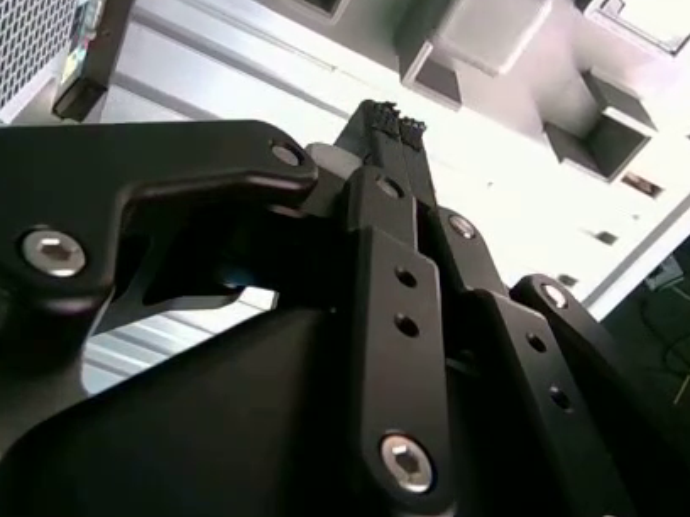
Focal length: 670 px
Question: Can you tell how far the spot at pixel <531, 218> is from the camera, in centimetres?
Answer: About 41.9 cm from the camera.

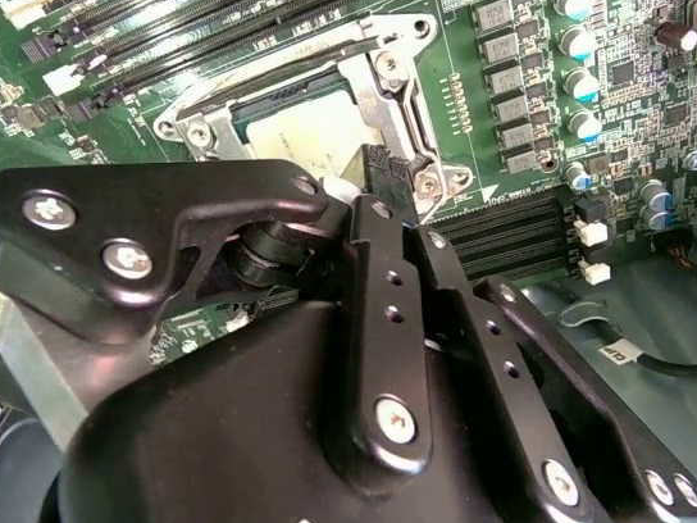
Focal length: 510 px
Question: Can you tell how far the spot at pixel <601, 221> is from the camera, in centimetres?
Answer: About 20.4 cm from the camera.

